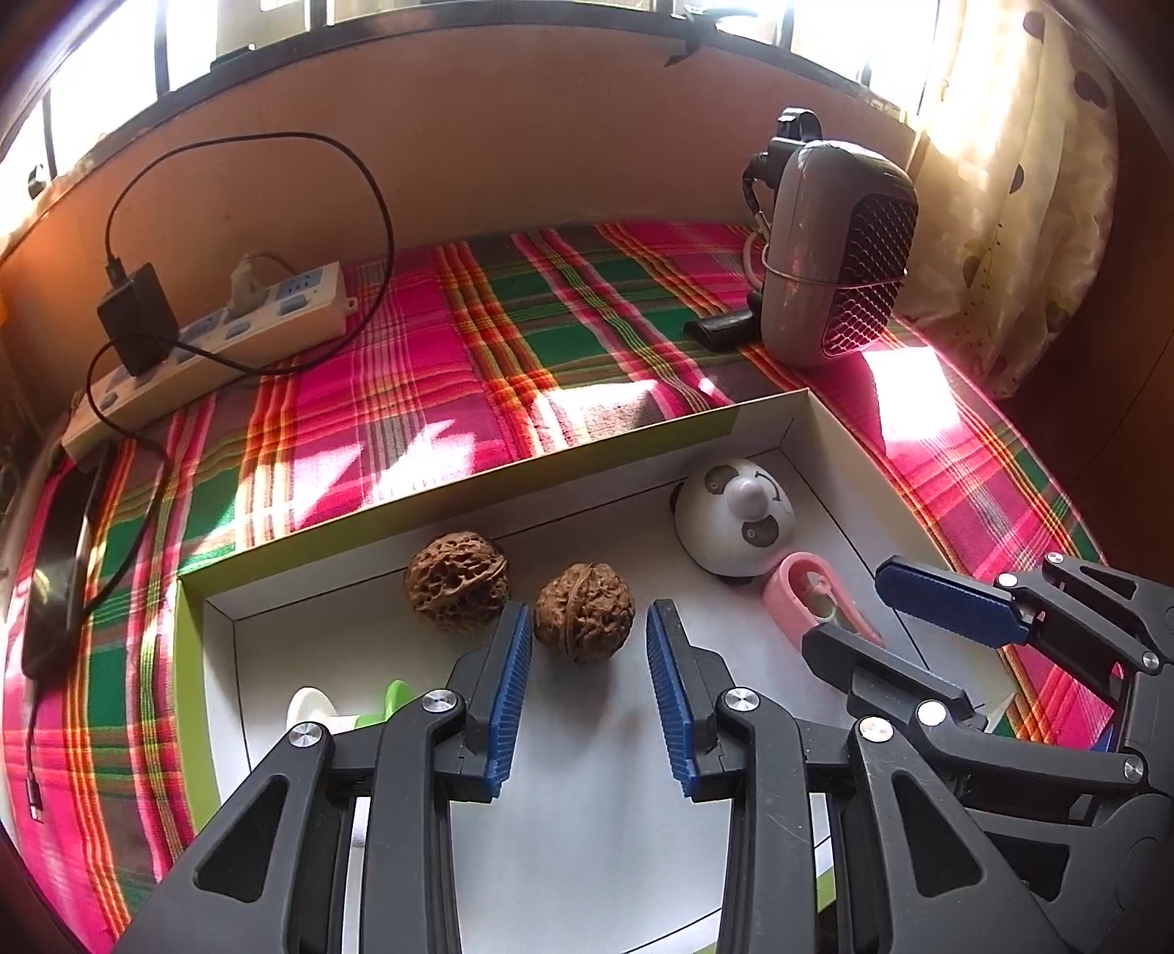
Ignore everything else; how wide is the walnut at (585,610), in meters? Approximately 0.03 meters
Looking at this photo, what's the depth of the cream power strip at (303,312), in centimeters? Approximately 21 centimeters
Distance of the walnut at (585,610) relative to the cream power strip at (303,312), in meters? Approximately 0.23 meters
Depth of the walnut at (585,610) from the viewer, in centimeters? Approximately 12 centimeters
